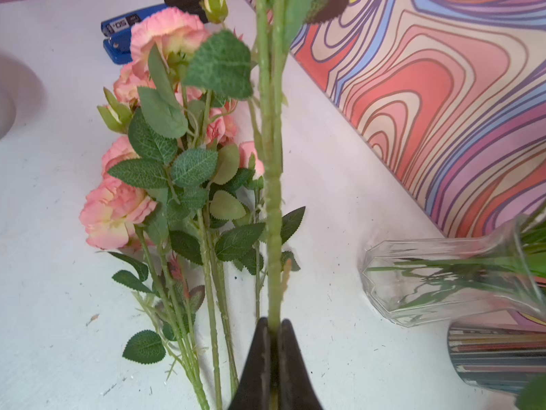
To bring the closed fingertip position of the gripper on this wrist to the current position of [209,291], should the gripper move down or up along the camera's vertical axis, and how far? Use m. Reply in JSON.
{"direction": "down", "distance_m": 0.033}

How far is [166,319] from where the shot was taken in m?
0.211

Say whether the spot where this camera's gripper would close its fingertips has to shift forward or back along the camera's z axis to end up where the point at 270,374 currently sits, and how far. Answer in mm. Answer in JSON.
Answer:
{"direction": "back", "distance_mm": 26}

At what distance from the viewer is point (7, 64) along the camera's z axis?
23.9cm

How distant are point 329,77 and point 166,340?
0.488 meters

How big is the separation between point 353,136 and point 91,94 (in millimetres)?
413

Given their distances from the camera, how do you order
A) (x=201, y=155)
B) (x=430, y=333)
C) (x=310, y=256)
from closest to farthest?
(x=201, y=155) → (x=310, y=256) → (x=430, y=333)

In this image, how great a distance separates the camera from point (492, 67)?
0.326 m

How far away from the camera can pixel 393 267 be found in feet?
0.998

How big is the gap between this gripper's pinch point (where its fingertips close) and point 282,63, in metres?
0.093

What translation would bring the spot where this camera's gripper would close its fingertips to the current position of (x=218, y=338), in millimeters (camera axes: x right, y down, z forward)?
(-56, 83, 147)

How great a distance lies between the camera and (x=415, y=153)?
450 mm

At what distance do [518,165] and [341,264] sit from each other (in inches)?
12.85

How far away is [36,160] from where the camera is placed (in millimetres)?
223

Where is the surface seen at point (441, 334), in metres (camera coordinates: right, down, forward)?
(0.273, 0.196, 0.377)

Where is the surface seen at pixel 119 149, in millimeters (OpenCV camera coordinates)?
(-140, -47, 206)

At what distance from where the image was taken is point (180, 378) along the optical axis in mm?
218

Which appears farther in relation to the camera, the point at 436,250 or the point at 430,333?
the point at 430,333

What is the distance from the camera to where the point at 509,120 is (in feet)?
1.136

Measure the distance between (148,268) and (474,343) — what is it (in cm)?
46.1

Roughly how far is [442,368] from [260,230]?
358 millimetres

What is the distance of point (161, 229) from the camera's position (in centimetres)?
20.7

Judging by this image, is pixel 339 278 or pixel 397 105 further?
pixel 397 105

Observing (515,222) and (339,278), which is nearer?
(515,222)

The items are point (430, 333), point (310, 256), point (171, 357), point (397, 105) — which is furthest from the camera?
point (397, 105)

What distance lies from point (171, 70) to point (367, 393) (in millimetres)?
403

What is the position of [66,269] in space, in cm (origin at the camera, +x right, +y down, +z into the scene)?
(-18.8, 5.5, 20.7)
